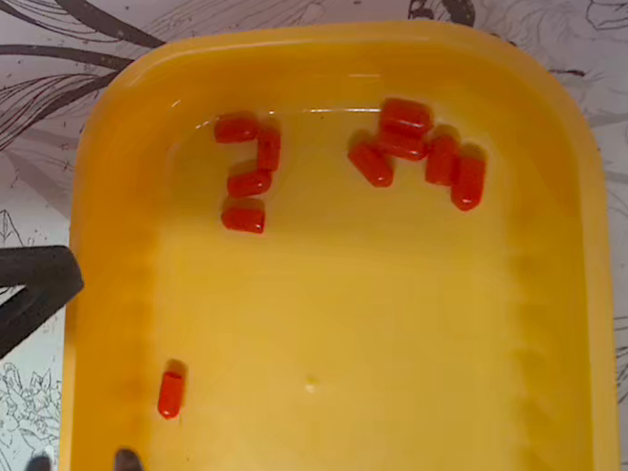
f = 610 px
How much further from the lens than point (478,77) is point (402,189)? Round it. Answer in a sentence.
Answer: With point (478,77) set to zero depth, point (402,189) sits at 5cm.
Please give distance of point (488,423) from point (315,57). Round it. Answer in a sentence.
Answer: A straight line from point (488,423) to point (315,57) would be 14cm long.
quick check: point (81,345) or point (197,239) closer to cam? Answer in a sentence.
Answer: Of point (81,345) and point (197,239), nearest the camera position is point (81,345).
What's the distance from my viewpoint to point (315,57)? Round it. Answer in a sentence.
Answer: From the lens, point (315,57) is about 23cm away.
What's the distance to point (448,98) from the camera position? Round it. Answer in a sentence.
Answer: The estimated depth of point (448,98) from the camera is 26cm.
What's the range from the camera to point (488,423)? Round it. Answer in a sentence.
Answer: Along the camera's viewing axis, point (488,423) is 28cm out.
